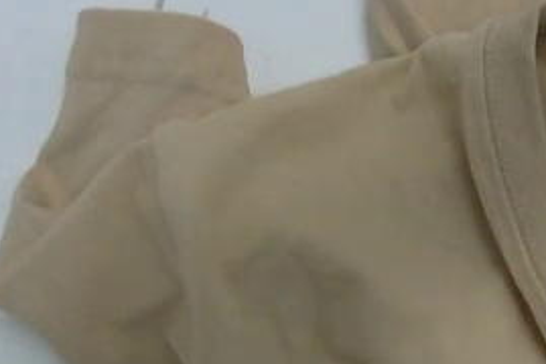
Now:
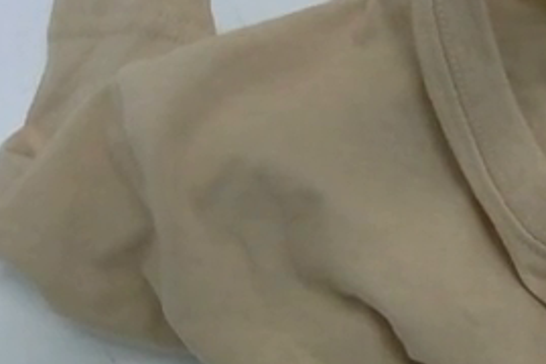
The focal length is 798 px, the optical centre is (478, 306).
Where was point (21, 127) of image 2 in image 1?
[33, 165]
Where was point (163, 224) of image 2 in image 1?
[196, 297]
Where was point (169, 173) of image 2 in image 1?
[204, 245]
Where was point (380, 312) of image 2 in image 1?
out of view
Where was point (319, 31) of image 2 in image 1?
[358, 94]
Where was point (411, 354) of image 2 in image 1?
out of view
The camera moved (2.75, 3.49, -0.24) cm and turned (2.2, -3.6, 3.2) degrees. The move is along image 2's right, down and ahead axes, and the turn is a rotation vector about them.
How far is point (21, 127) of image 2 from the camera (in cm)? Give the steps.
Same point in image 1: (33, 165)
Lens distortion: too large to triangulate
Depth by eye ≈ 29.0 cm
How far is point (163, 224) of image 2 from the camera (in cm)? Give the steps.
Same point in image 1: (196, 297)
Lens distortion: small
Corrected for the turn = (196, 297) rotated by (-2.2, 3.6, -3.2) degrees = (252, 342)
Shift in y = 342 − 224 = 118 px
Pixels from centre = 342 − 306 = 36 px
Depth = (focal length × move down − pixels from centre × move ahead) ÷ shift = (798 × 3.49 − 36 × (-0.24)) ÷ 118 = (2785.02 − (-8.64)) ÷ 118 = 2793.66 ÷ 118 = 23.7 cm
